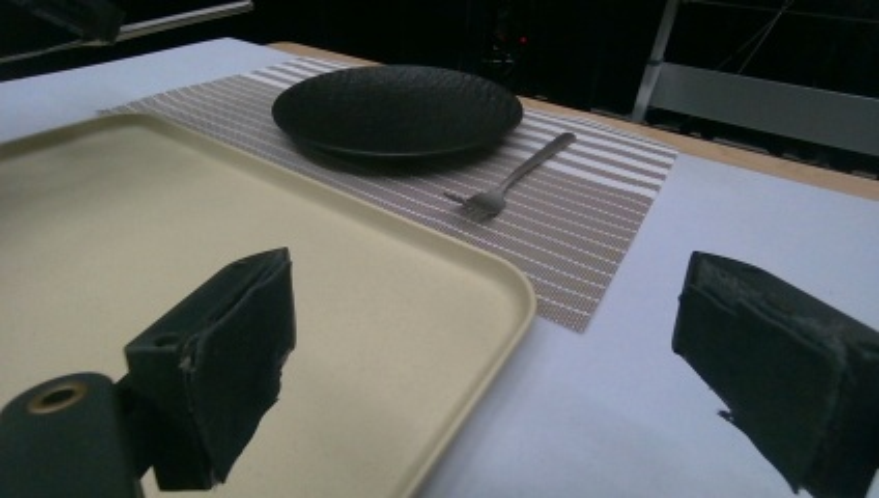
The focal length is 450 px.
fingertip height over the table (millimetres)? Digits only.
85
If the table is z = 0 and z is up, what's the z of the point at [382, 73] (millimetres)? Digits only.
19
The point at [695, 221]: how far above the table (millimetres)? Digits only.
0
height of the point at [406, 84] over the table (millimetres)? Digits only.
16
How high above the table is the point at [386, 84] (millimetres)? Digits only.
15
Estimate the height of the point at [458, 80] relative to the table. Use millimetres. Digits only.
21
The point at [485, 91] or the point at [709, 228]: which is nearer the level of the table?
point at [709, 228]
